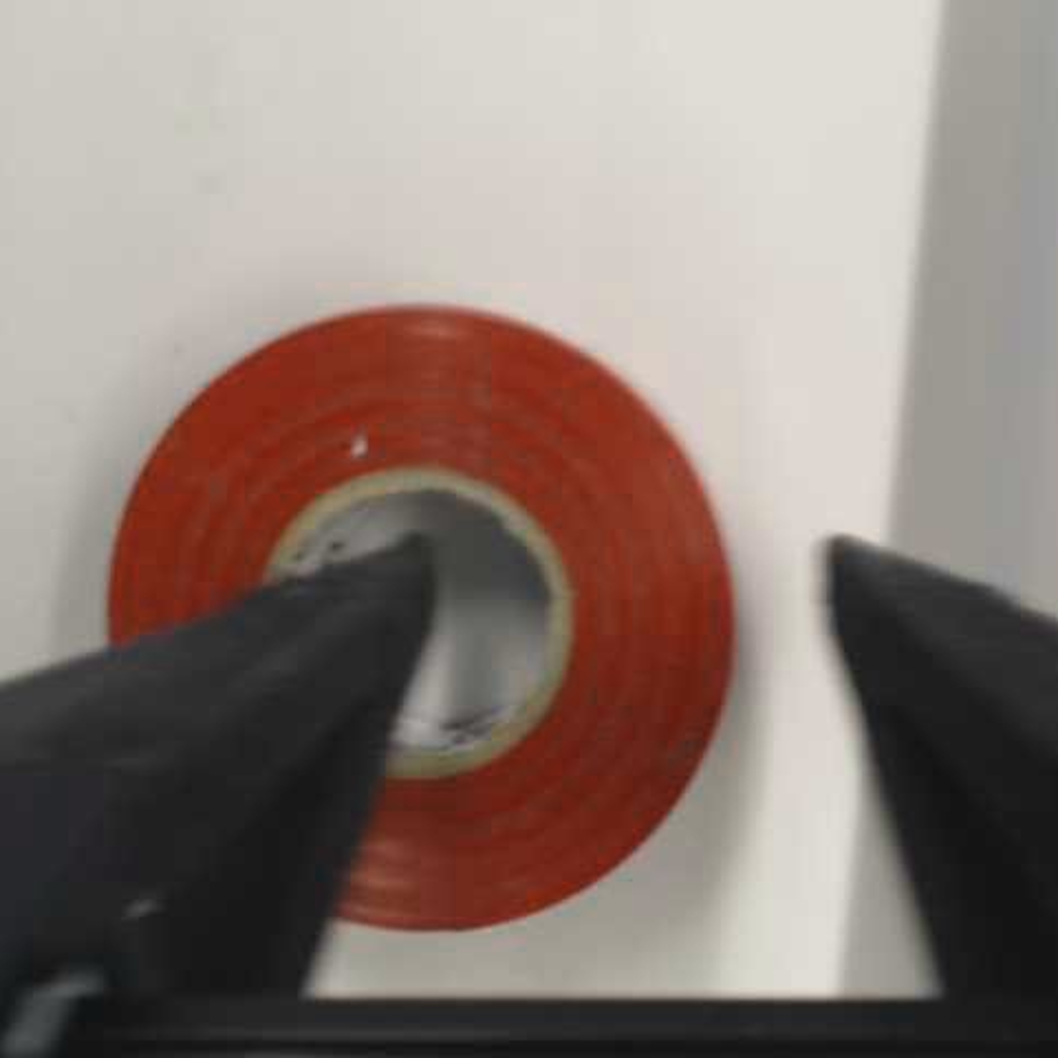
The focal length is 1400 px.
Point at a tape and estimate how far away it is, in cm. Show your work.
Location: (613, 706)
Edges: (245, 359), (645, 840)
Size in the image = sqrt((645 - 245)**2 + (840 - 359)**2) = 626 px
True size ~ 7.3 cm
Distance from the camera = focal length * true size / size in the image = 1400 * 7.3 / 626 = 16.3 cm
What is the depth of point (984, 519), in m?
0.180
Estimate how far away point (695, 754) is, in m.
0.163
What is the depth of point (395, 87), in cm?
18.3
